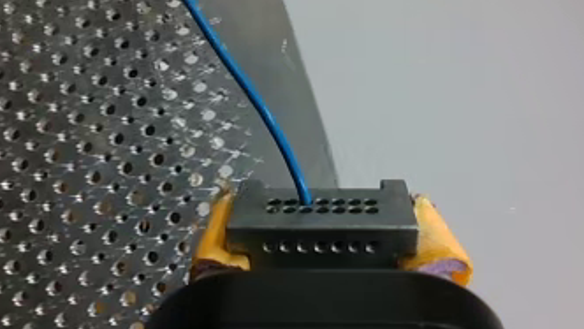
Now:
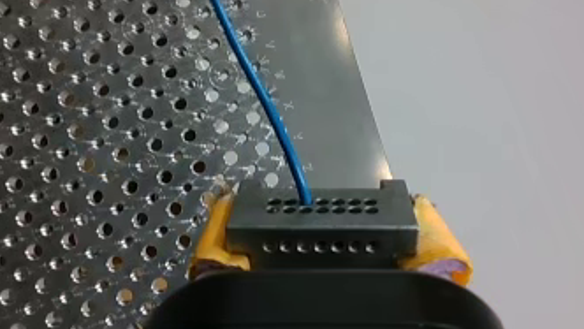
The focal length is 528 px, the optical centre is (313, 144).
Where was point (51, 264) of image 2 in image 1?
[29, 278]
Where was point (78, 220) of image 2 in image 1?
[53, 238]
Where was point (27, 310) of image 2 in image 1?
[5, 321]
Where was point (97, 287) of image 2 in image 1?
[71, 300]
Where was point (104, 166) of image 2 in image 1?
[79, 187]
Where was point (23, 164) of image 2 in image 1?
[4, 186]
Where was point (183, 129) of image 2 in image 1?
[153, 154]
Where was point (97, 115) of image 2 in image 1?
[73, 141]
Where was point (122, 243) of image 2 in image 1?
[94, 259]
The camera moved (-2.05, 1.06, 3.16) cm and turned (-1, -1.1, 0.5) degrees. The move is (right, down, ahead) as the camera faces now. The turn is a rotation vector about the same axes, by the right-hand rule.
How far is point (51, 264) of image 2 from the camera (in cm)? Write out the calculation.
In image 1: (29, 278)
Lens distortion: small
With the camera's turn undone = (29, 278) rotated by (1, 1.1, -0.5) degrees = (44, 269)
Shift in x = 44 - 51 = -7 px, too small to triangulate
Depth by eye ≈ 30.1 cm
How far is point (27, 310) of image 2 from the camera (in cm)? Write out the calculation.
In image 1: (5, 321)
Lens distortion: small
With the camera's turn undone = (5, 321) rotated by (1, 1.1, -0.5) degrees = (22, 312)
Shift in x = 22 - 27 = -5 px, too small to triangulate
Depth by eye ≈ 29.7 cm
